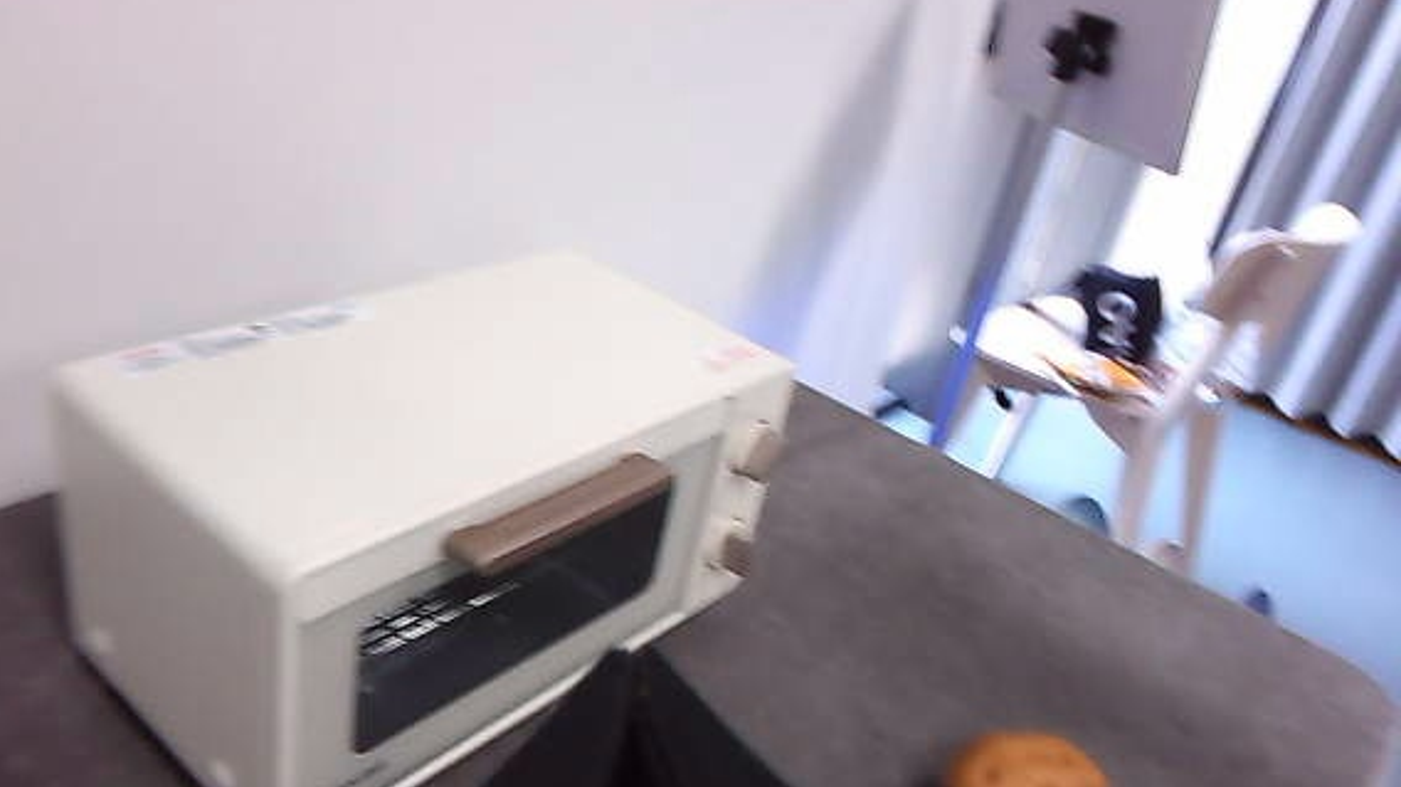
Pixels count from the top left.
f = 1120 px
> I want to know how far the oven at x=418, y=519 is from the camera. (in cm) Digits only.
49.1
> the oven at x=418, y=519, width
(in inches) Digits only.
10.6
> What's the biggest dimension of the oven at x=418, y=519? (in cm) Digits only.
40.3
